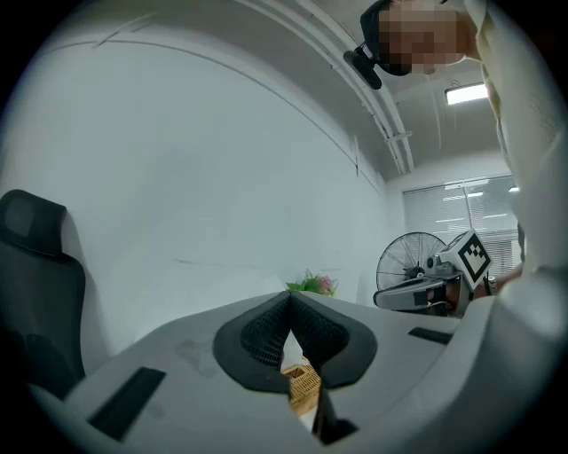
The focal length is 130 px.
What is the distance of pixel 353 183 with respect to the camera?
1231 millimetres

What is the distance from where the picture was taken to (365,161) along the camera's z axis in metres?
1.612

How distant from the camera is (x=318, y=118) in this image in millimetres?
965

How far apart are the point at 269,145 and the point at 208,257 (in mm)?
612

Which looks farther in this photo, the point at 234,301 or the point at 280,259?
the point at 280,259

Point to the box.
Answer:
[303,383]

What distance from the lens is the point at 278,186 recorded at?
0.661 m

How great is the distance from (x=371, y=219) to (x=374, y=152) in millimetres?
1618

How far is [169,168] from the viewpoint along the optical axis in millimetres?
369

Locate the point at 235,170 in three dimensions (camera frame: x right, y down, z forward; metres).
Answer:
(-0.213, -0.239, 0.529)

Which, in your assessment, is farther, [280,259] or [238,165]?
[280,259]

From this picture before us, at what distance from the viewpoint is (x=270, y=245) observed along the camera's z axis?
606mm

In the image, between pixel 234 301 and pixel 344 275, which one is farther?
pixel 344 275

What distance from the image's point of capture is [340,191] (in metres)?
1.042

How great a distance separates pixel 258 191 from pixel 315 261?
0.516 meters

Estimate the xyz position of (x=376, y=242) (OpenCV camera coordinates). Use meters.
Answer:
(1.183, 0.211, 1.536)

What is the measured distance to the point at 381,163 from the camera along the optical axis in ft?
7.657

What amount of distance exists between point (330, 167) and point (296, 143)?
1.184 feet
